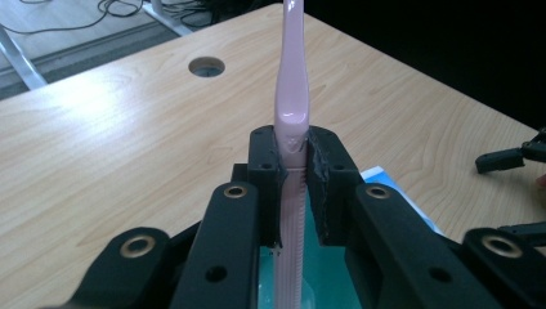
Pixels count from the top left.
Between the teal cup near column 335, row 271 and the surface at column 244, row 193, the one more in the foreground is the surface at column 244, row 193.
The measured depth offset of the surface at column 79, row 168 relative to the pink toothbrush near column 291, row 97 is 6.7 inches.
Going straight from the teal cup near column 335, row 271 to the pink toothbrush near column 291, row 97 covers 5.1 inches.
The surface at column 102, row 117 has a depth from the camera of 11.9 inches.
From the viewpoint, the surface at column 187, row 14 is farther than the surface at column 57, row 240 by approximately 54.9 inches.
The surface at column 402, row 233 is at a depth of 2.4 inches.
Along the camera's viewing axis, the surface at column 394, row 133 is 13.3 inches out.
